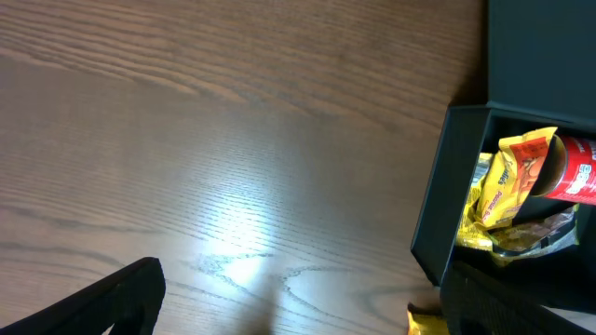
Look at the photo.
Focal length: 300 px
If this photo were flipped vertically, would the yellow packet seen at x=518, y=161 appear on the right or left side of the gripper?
right
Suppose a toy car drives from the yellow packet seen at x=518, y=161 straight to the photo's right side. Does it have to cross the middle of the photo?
no
